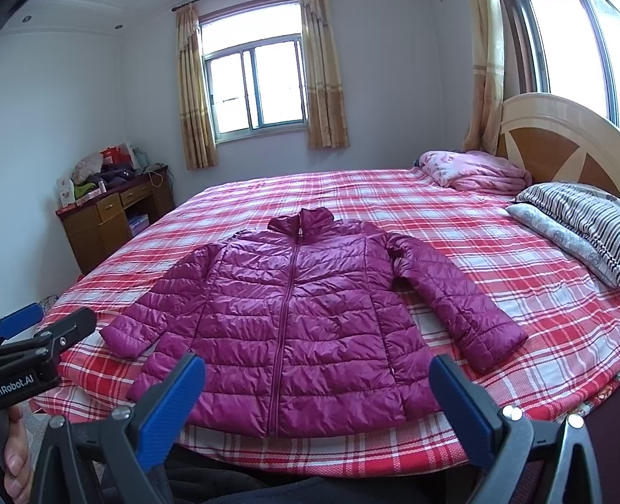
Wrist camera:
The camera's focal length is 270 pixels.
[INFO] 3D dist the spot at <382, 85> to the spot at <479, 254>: 2.126 m.
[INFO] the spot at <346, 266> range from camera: 0.488 m.
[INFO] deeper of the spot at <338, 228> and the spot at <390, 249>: The spot at <338, 228>.
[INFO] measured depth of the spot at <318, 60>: 1.876 m.
